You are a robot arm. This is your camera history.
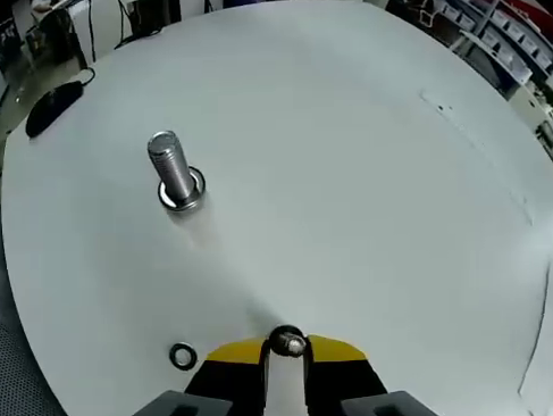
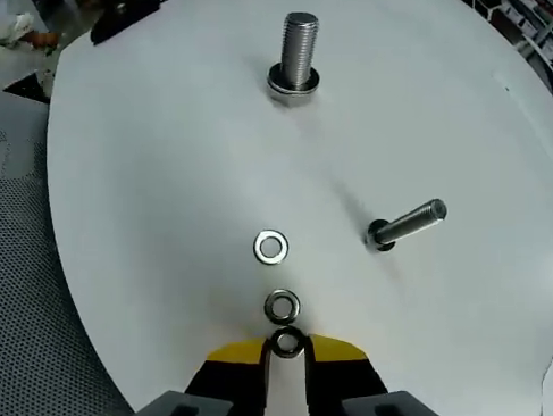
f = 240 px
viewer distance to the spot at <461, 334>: 0.115 meters
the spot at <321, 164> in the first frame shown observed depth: 0.203 meters
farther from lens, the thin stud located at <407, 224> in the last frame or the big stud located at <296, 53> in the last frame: the big stud
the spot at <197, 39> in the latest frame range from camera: 0.191 meters
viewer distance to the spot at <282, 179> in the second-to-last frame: 0.191 meters
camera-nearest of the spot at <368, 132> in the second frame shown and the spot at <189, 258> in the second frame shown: the spot at <189, 258> in the second frame shown
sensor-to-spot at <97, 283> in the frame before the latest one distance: 0.137 meters
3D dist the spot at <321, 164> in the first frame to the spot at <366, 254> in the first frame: 0.084 meters
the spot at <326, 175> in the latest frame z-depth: 0.145 meters
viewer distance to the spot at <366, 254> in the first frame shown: 0.170 meters
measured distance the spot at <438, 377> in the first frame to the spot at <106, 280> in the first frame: 0.278 meters
